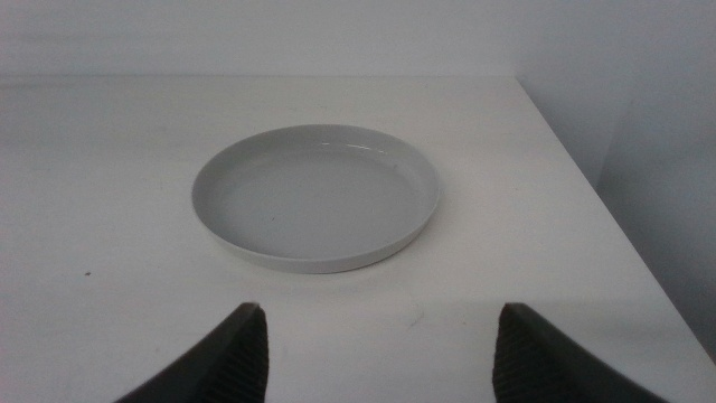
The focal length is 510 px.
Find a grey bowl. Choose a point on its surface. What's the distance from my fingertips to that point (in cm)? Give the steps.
Where the fingertips would meet: pixel (386, 335), depth ≈ 11.9 cm
Grey bowl: pixel (317, 196), depth ≈ 40.8 cm
Ahead = object depth − fingertip depth = 40.8 − 11.9 = 28.9 cm
Right of the fingertips ≈ -4.0 cm
Down from the fingertips ≈ -3.5 cm
Distance = √(ahead² + right² + down²) = √(28.9² + (-4.0)² + (-3.5)²) = 29.4 cm
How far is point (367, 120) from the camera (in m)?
0.527
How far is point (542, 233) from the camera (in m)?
0.376
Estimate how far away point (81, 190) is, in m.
0.413
